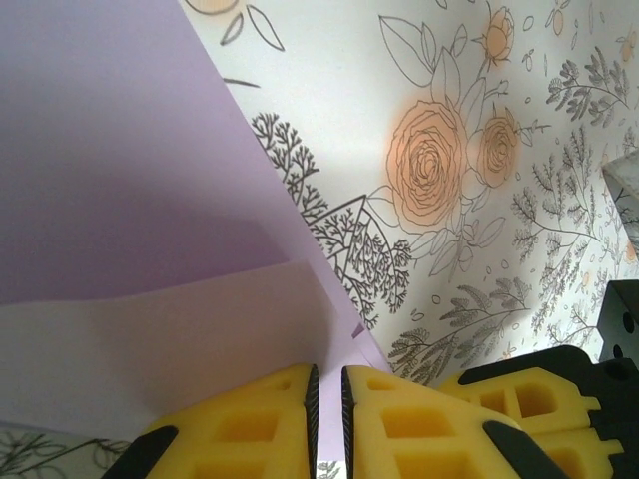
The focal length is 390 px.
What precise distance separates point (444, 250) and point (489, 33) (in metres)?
0.075

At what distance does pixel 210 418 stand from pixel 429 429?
39 mm

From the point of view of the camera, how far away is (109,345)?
6.6 centimetres

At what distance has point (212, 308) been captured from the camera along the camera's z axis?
77 millimetres

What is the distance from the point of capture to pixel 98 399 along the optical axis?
6.7 centimetres

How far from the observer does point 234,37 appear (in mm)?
77

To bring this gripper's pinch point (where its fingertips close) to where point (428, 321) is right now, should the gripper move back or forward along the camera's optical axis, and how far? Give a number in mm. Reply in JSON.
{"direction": "forward", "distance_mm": 42}

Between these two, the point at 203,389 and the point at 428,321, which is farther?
the point at 428,321

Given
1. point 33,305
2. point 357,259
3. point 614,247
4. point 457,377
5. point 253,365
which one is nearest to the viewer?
point 33,305

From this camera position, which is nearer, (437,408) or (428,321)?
(437,408)

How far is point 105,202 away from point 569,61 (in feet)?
0.640

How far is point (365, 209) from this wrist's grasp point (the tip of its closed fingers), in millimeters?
46

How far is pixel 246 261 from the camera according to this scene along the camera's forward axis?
0.082m

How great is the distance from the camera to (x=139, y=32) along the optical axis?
0.066 m

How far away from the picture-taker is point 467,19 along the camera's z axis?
121mm

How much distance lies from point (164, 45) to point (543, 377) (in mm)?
129

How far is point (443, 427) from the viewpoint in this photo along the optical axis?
67mm

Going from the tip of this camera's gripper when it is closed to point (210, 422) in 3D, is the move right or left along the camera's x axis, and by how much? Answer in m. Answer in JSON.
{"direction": "left", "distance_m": 0.021}

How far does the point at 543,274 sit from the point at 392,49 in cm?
14.3

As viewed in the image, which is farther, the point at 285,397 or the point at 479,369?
the point at 479,369

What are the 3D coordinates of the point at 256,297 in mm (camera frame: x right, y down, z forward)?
(-14, 12, 84)

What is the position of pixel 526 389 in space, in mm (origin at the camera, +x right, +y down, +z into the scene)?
(61, 45, 116)

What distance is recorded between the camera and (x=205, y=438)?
6.2 centimetres

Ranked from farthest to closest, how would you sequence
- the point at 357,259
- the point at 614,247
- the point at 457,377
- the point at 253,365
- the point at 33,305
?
the point at 614,247 > the point at 457,377 > the point at 357,259 > the point at 253,365 > the point at 33,305

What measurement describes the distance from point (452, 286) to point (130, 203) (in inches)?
4.40

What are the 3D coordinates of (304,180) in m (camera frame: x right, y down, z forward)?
(-0.005, -0.014, 0.093)

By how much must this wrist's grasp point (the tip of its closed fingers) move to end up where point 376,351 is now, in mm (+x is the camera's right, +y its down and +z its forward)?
(15, 0, 27)
